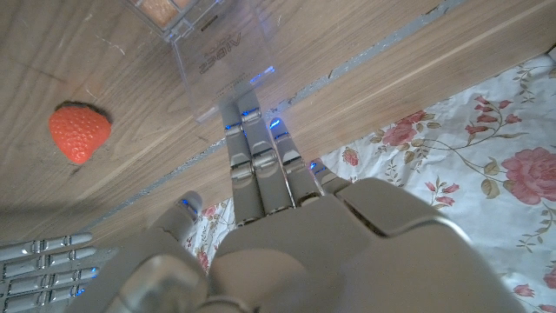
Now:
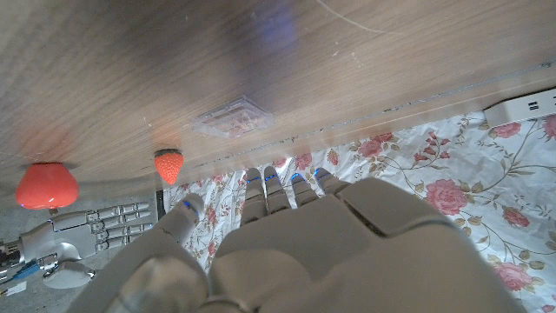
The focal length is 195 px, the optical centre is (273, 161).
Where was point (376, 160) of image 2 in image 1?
[411, 146]
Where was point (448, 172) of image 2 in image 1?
[530, 139]
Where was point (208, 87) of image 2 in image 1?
out of view
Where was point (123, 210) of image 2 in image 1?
[47, 247]
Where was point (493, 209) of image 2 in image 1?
out of view
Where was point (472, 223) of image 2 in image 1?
out of view
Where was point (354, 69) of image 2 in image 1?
out of view
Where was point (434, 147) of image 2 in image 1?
[492, 113]
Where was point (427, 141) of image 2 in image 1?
[478, 108]
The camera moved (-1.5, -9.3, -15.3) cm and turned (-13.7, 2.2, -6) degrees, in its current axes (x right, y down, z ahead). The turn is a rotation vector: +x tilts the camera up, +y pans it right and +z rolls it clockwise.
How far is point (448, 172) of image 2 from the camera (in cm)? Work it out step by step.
In image 1: (530, 139)
Lens distortion: small
With the camera's turn undone = (530, 139) rotated by (13.7, -2.2, 6) degrees = (523, 119)
Shift in x = 523 - 448 = 75 px
Pixels from centre = 523 - 273 = 250 px
Depth = (focal length * move right - pixels from centre * move ahead) / shift = (195 * (-1.5) - 250 * (-15.3)) / 75 = (-292.5 - (-3825)) / 75 = 3532.5 / 75 = 47.1 cm
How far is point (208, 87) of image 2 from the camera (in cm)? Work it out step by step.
In image 1: out of view, so can't triangulate
Depth by eye: about 16.2 cm
